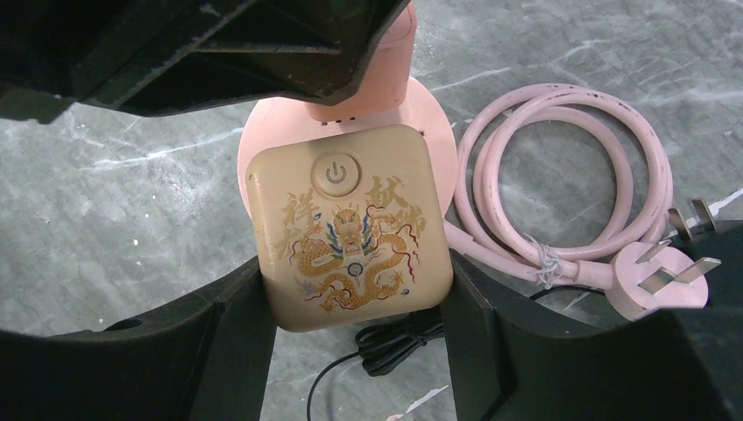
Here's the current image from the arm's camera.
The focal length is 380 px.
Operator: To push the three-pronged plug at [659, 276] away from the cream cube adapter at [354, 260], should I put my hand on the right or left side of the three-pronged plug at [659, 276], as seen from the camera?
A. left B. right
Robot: A. left
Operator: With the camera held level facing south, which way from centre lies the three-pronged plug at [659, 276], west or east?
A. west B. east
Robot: A. west
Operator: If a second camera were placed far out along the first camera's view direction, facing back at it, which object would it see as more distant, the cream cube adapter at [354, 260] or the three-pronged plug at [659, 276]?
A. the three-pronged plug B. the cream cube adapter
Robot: B. the cream cube adapter
